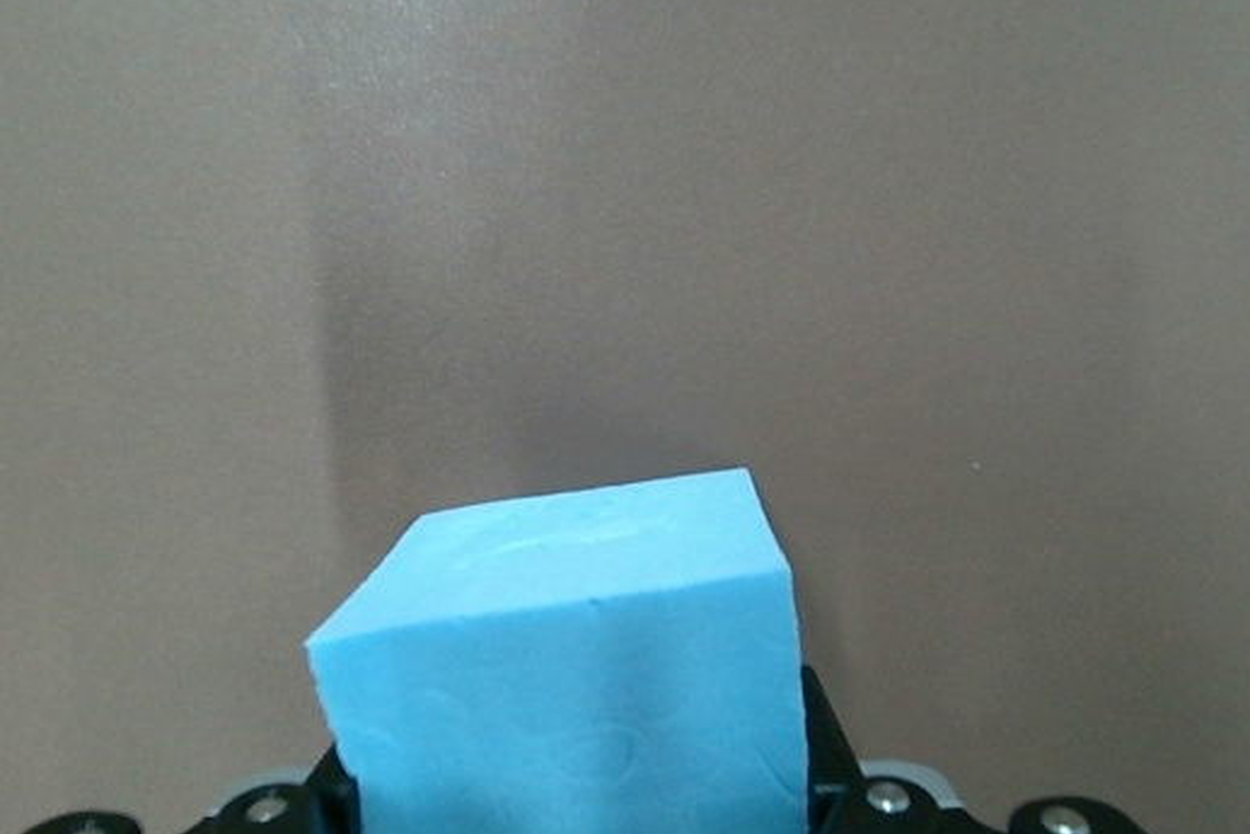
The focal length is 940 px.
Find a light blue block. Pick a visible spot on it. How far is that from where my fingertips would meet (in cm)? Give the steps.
Where the fingertips would meet: at (601, 704), depth ≈ 16.4 cm
Light blue block: at (557, 680), depth ≈ 11.2 cm
Ahead = object depth - fingertip depth = 11.2 - 16.4 = -5.2 cm
Right of the fingertips ≈ -0.2 cm
Down from the fingertips ≈ -2.2 cm
Total distance = √(ahead² + right² + down²) = √((-5.2)² + (-0.2)² + (-2.2)²) = 5.6 cm
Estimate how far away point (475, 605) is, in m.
0.113
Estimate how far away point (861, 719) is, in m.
0.181
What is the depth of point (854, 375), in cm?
17.3
